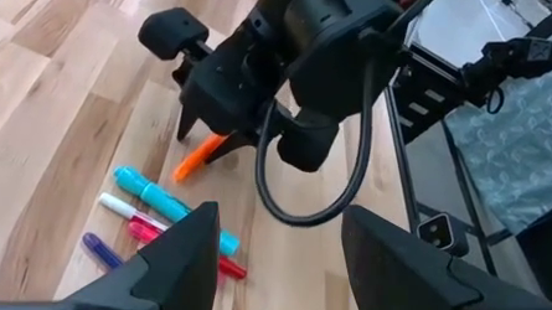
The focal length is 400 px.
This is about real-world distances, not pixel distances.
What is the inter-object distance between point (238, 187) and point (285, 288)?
0.107 metres

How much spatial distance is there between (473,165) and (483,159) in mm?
79

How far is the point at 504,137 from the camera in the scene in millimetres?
2529

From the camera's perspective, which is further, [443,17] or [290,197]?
[443,17]

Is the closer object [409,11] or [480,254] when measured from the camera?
[409,11]

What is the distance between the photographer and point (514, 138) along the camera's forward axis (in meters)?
2.471

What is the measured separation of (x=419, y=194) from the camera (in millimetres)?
2325

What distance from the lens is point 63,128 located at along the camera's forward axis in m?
0.338

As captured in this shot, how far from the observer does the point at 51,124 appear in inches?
13.15

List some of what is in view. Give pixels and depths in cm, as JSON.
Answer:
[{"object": "pink marker", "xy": [144, 226], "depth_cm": 32.0}]

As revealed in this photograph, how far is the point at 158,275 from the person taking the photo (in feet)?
0.210

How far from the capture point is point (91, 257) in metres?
0.291

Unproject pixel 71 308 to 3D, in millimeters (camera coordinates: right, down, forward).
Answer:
(-18, 13, 34)

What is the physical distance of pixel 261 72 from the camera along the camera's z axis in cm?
31.5

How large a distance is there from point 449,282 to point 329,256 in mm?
362

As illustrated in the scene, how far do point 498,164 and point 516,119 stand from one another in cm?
28.8

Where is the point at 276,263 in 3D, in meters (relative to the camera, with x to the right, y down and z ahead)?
(-0.001, 0.102, 0.378)
